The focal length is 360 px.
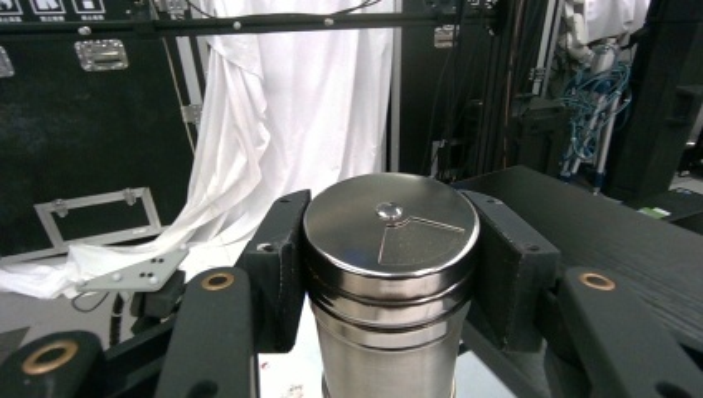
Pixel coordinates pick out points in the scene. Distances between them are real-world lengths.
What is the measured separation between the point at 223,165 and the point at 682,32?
2265mm

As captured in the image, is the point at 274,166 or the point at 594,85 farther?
the point at 594,85

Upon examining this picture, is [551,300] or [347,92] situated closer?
[551,300]

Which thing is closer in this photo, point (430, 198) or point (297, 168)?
point (430, 198)

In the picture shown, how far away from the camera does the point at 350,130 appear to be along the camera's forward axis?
181.4 centimetres

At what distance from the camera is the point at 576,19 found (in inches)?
86.39

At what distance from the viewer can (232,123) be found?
1.603 m

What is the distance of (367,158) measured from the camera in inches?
74.13

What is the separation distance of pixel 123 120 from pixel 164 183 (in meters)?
0.323

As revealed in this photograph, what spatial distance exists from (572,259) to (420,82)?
1.837 meters

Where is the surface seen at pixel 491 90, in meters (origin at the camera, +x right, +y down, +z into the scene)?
(0.484, -0.372, 1.240)

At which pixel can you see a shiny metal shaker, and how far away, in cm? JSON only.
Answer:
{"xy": [390, 274], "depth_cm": 7.0}

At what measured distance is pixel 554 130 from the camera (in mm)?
1874

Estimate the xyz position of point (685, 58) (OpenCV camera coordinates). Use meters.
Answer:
(1.617, -0.673, 1.736)

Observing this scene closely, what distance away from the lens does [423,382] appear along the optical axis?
83 mm

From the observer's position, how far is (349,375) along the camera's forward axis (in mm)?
85

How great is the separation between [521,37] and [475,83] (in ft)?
2.901

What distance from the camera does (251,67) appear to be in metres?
1.552
